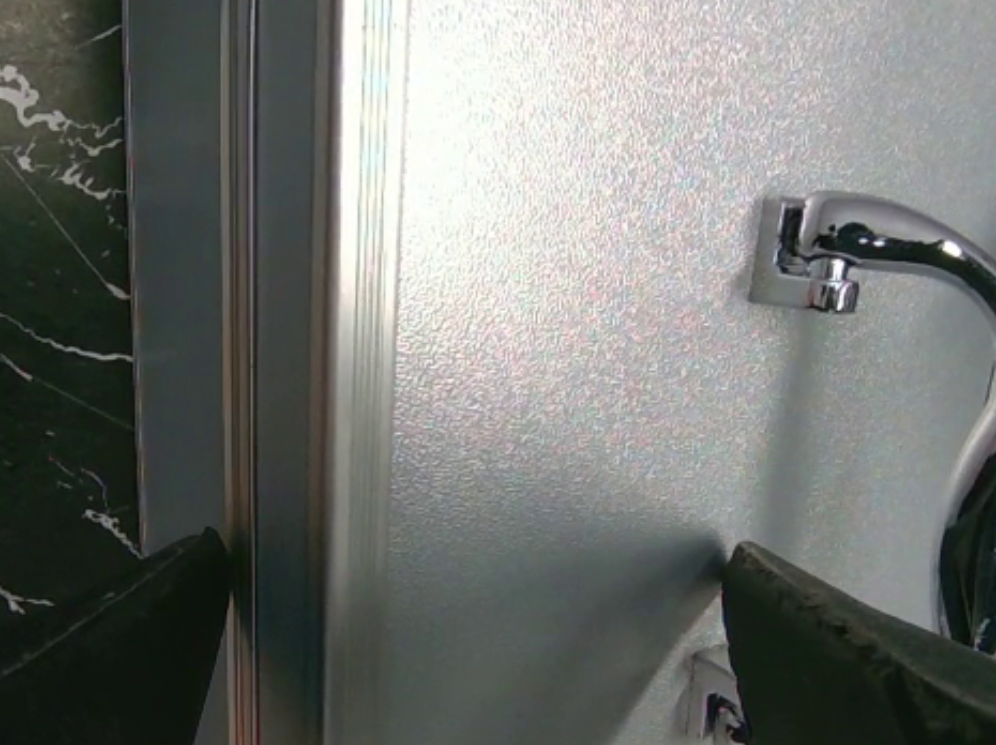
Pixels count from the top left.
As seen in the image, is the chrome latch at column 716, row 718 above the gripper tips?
No.
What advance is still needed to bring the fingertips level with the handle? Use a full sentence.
Moving straight along its axis, the tool tip reaches the level of the handle after 0.031 m.
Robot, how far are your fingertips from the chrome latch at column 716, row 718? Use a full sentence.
From the fingertips, the distance to the chrome latch at column 716, row 718 comes to 0.054 m.
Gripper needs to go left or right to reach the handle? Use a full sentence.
Relative to my fingers, the handle is on my right.
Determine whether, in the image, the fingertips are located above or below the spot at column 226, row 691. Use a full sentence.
The fingertips appear above the spot at column 226, row 691 in the image.
